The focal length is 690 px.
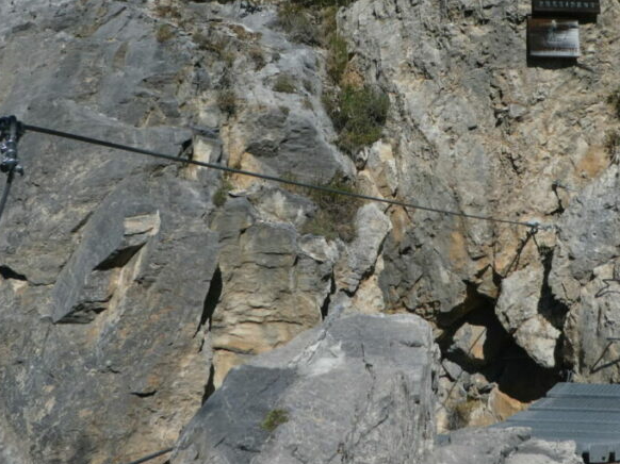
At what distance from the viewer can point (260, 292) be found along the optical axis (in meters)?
7.53

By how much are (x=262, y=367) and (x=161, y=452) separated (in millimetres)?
1005

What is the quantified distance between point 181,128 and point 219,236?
1289 mm

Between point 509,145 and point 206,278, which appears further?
point 509,145

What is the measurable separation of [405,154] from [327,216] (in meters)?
1.49

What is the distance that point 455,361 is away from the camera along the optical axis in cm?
935

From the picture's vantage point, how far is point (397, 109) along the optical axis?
30.1ft

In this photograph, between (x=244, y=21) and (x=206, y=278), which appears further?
(x=244, y=21)

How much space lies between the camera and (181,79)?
8232mm

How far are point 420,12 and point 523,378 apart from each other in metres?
5.08

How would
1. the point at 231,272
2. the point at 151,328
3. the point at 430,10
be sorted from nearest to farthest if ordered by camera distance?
the point at 151,328 → the point at 231,272 → the point at 430,10

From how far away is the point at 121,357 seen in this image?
6142 millimetres

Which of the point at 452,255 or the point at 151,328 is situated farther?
the point at 452,255

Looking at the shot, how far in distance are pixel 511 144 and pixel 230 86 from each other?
3.62 metres

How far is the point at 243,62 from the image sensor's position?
8.93m

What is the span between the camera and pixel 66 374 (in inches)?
240

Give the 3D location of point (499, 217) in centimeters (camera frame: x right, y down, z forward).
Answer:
(239, -18, 857)

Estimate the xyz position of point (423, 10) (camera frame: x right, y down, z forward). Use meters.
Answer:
(1.55, -3.03, 9.23)

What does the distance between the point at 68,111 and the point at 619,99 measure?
6.44m

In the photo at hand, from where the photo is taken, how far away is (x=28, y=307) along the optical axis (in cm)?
646

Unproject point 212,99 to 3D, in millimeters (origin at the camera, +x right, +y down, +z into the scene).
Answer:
(-1169, -1608, 8426)

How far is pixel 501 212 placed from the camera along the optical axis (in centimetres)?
856

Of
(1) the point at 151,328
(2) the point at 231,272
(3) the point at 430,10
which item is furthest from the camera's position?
(3) the point at 430,10
